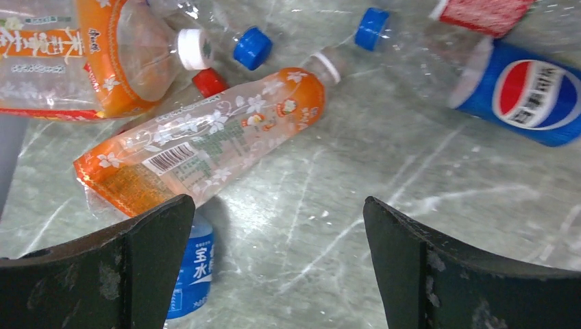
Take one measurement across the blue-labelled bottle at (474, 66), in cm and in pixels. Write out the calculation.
Actual span ≈ 5.4 cm
Edge pixels: (459, 109), (485, 37)
Apparent span = √((485 − 459)² + (109 − 37)²) = 77 px
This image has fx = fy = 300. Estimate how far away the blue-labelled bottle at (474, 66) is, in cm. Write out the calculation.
Distance = focal length × actual span / apparent span = 300 × 5.4 / 77 = 21.0 cm
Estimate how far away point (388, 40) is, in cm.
24.7
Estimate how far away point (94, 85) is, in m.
0.215
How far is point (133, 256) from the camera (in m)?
0.091
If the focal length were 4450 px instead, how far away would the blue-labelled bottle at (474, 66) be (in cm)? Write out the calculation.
Distance = focal length × actual span / apparent span = 4450 × 5.4 / 77 = 312.1 cm
